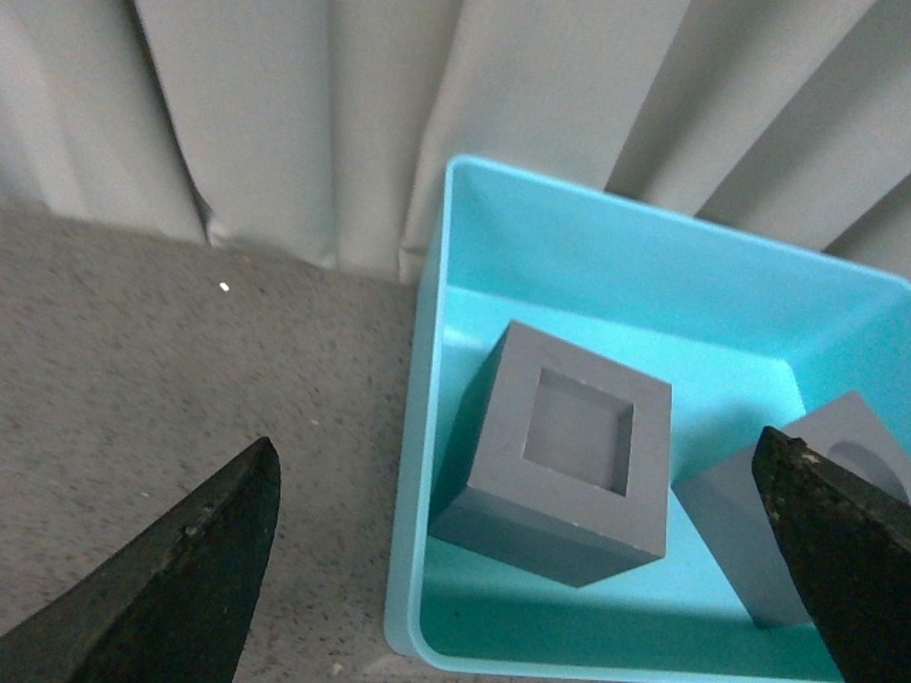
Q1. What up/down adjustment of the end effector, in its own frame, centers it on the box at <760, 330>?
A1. down 0.128 meters

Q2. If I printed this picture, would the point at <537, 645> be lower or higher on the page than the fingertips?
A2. lower

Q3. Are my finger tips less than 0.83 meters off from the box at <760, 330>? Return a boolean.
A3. true

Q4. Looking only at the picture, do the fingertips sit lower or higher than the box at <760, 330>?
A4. lower

